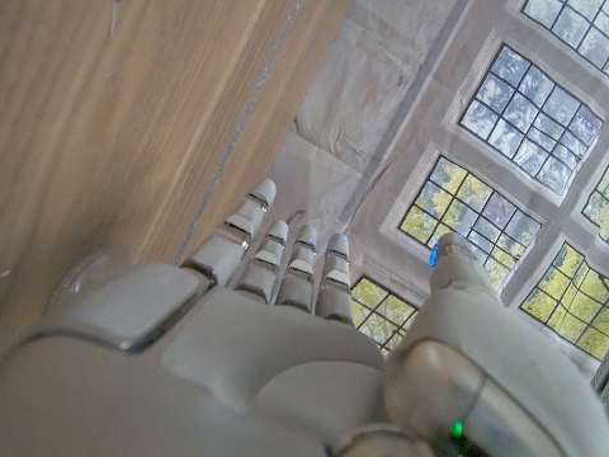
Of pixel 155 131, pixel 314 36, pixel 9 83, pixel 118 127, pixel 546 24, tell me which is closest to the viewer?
pixel 9 83

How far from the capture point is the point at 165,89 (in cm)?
18.8

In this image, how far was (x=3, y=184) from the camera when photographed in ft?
0.407

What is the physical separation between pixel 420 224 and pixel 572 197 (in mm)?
339

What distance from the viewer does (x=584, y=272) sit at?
62.4cm

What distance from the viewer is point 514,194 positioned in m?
0.573

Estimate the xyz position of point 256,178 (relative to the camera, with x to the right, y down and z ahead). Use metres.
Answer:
(-0.084, -0.083, 0.518)

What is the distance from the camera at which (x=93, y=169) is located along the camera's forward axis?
0.164m

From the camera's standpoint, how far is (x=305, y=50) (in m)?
0.431

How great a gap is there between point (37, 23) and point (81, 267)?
0.435 feet

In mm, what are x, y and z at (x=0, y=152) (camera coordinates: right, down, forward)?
(-117, -27, 117)

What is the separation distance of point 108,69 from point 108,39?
1.2 cm

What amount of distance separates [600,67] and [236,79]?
2.448ft

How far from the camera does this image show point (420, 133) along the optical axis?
56.9 centimetres

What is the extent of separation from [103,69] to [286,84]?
313mm

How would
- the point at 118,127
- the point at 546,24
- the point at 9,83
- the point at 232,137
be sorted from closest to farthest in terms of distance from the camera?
the point at 9,83
the point at 118,127
the point at 232,137
the point at 546,24

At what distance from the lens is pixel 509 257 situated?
58.9cm

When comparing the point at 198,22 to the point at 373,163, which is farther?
the point at 373,163

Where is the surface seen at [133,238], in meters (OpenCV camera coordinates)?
(-0.134, 0.007, 0.233)

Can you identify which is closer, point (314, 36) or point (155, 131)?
point (155, 131)

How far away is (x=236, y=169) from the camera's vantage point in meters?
0.393

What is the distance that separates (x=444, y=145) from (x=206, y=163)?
48.4 cm

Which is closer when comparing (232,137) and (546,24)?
(232,137)
